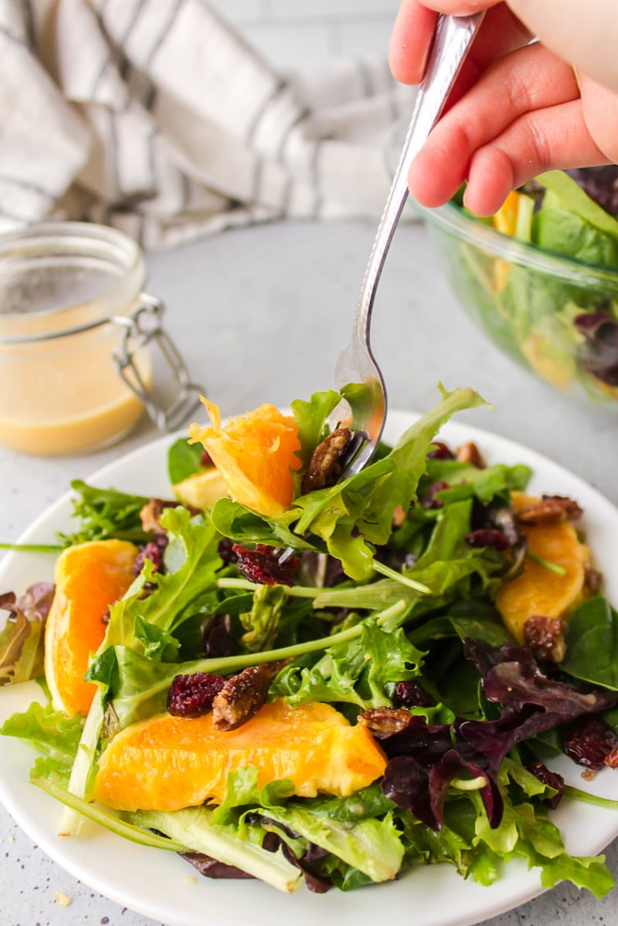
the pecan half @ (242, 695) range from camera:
13.6 inches
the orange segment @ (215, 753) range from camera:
13.3 inches
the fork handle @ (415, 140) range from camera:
13.7 inches
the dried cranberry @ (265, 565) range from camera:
14.0 inches
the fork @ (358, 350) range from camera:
14.4 inches
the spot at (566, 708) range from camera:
13.9 inches
